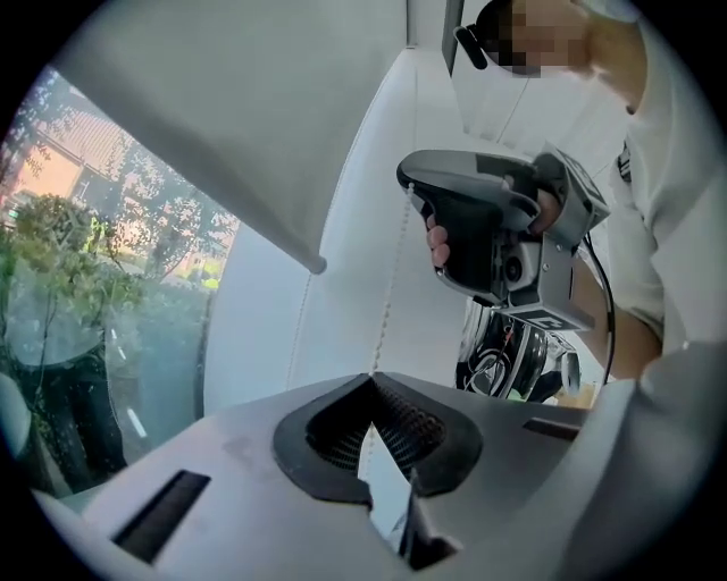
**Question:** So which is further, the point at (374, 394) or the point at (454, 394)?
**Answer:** Of the point at (374, 394) and the point at (454, 394), the more remote from the camera is the point at (374, 394).

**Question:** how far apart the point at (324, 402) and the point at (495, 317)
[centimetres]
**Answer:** The 3D distance between the point at (324, 402) and the point at (495, 317) comes to 63.1 centimetres.

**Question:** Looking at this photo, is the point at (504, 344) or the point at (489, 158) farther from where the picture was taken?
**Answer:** Between the point at (504, 344) and the point at (489, 158), the object deeper in the scene is the point at (504, 344).

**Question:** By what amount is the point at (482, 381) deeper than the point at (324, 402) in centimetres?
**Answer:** The depth gap between the point at (324, 402) and the farther point at (482, 381) is 38.9 centimetres.

